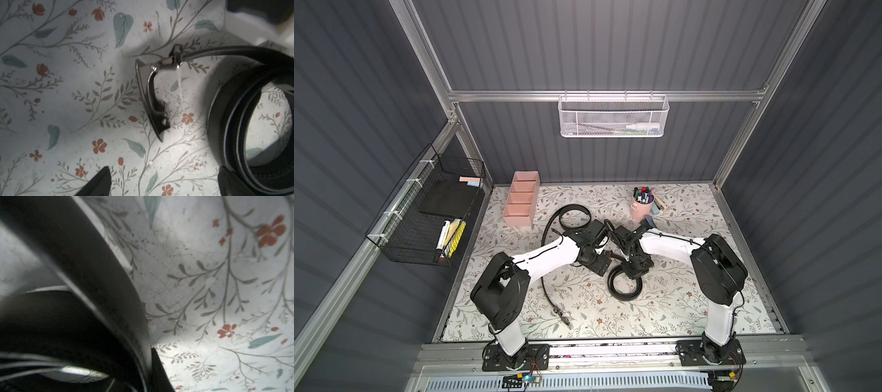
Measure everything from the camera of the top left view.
To grasp the coiled belt @ (226, 124), the jaws have to slide right.
The depth of the coiled belt @ (226, 124) is one hundred twenty millimetres.
